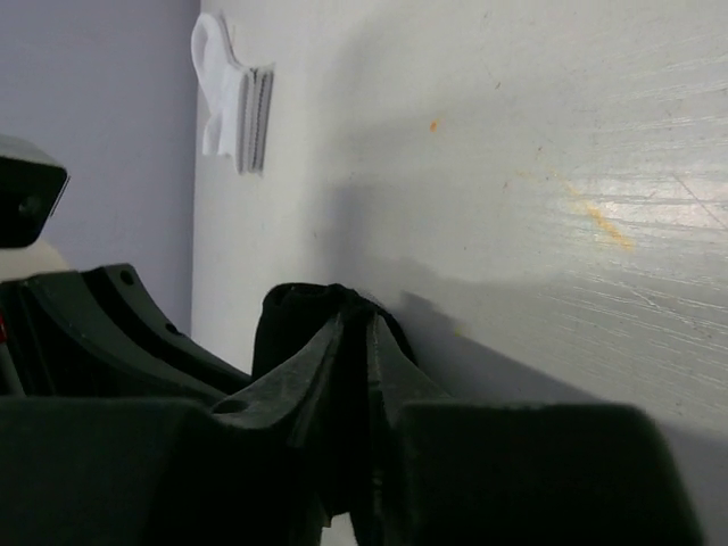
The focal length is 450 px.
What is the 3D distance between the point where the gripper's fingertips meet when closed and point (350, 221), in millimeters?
65

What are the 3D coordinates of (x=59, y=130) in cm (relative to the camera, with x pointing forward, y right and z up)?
(61.1, -43.3, 19.4)

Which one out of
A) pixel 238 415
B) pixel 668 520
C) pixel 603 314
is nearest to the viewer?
pixel 668 520

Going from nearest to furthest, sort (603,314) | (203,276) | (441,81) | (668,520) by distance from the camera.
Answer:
(668,520), (603,314), (441,81), (203,276)

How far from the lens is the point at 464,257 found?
132 mm

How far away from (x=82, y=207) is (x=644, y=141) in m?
0.727

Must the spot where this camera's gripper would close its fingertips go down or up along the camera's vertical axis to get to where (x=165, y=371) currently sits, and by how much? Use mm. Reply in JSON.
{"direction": "down", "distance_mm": 21}

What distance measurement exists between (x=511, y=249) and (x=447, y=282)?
28 millimetres

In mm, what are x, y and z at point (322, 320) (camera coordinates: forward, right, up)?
(151, -17, -17)

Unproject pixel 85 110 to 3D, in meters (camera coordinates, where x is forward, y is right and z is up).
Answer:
(0.622, -0.404, 0.225)

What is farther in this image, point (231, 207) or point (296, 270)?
point (231, 207)

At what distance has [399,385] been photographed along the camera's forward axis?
90mm

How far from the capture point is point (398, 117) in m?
0.165

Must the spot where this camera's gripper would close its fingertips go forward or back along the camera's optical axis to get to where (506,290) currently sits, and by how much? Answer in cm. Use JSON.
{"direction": "back", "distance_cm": 3.2}

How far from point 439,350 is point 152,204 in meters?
0.656

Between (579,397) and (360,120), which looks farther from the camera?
(360,120)

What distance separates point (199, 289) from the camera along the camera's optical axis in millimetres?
626

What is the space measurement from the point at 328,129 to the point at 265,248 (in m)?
0.125

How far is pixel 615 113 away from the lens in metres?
0.091

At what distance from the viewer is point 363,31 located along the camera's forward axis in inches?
7.47

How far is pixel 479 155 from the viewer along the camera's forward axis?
12.6 centimetres

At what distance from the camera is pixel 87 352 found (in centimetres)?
16.3

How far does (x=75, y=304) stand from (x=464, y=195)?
0.152 meters

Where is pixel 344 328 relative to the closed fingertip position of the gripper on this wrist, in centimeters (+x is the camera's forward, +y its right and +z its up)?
(-1.3, -0.4, 0.1)

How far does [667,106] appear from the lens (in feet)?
0.269

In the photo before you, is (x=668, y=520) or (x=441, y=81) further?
(x=441, y=81)
